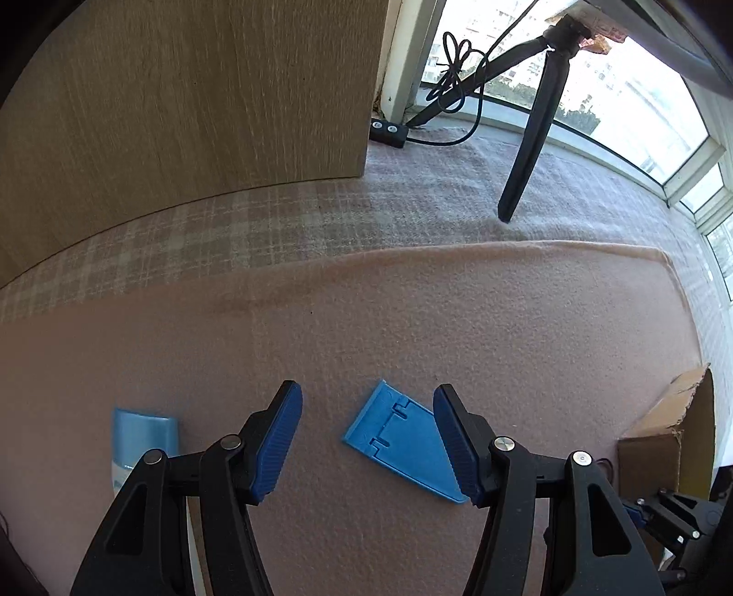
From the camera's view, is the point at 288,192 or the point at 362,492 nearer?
the point at 362,492

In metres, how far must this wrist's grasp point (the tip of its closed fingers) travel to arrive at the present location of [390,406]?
0.017

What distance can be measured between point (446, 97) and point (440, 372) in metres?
0.233

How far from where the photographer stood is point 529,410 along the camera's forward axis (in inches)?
5.78

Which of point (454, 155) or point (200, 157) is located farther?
point (454, 155)

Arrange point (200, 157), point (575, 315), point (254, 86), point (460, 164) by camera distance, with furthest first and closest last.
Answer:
point (460, 164) → point (575, 315) → point (200, 157) → point (254, 86)

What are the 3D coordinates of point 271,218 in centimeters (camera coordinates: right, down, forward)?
(-6.4, -6.2, 17.1)

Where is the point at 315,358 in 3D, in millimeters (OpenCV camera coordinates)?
(-27, 23, 142)

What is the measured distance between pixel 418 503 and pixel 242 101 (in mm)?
244

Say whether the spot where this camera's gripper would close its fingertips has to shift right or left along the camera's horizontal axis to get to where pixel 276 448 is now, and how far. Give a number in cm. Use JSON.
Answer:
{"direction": "left", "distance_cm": 2.9}

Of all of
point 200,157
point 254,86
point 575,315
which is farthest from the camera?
point 575,315

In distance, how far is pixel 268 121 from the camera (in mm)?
137

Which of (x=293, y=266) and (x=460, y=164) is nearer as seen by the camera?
(x=293, y=266)

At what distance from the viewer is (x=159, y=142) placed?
117 millimetres

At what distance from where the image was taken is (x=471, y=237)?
0.190 metres

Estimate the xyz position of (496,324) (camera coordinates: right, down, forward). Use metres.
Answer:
(0.080, 0.007, 0.164)

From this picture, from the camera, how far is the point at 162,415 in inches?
4.60

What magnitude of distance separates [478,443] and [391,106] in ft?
0.901

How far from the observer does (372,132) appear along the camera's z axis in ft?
0.684

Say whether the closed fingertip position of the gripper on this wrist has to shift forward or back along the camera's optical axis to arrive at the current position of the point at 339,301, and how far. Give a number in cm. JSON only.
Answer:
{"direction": "forward", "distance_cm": 2.4}

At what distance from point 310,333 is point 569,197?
1.027 feet

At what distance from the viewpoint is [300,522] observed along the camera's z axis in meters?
0.110

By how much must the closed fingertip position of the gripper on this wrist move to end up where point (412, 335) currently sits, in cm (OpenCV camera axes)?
(2.4, -2.2, 2.3)

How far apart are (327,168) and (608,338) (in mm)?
268

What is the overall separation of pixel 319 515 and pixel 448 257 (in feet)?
0.550

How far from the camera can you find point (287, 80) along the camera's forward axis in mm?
115

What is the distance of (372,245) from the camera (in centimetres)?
17.3
